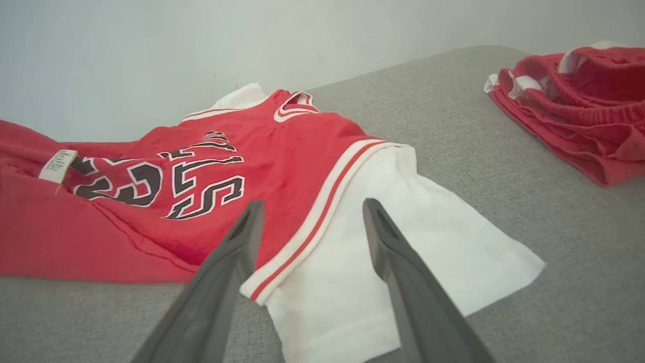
The camera sees the white sleeve near (443, 235) at a depth of 0.14 metres.
The camera sees the spot at pixel (392, 27) at a depth of 0.50 metres.
The camera sees the spot at pixel (179, 134) at a depth of 0.31 metres.
The camera sees the spot at pixel (63, 191) at a depth of 0.19 metres.
